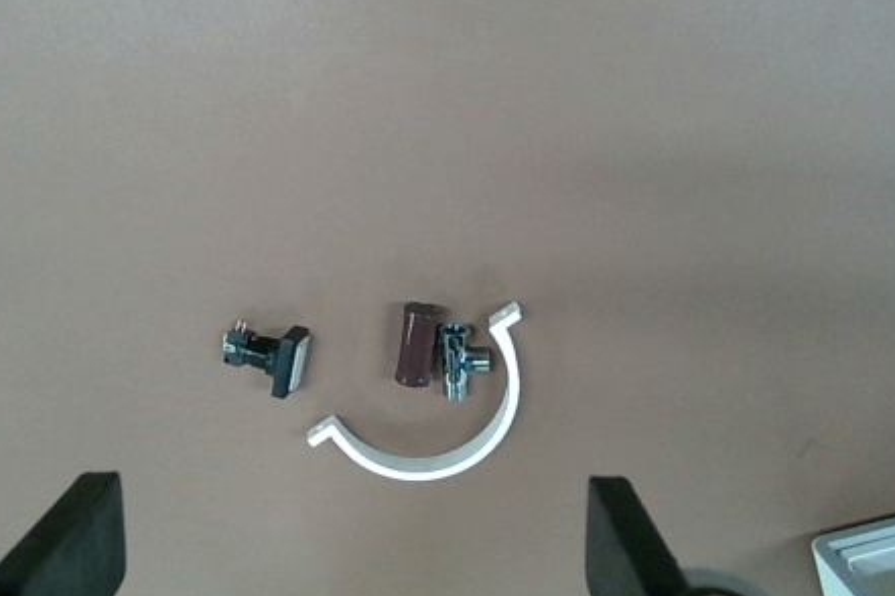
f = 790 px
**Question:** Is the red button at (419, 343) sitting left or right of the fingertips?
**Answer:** right

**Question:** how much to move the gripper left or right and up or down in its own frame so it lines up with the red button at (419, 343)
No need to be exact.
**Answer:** right by 0.02 metres, down by 0.07 metres

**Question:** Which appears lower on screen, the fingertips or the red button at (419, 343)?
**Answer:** the fingertips

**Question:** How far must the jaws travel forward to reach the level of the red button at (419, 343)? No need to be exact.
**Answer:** 0.44 metres

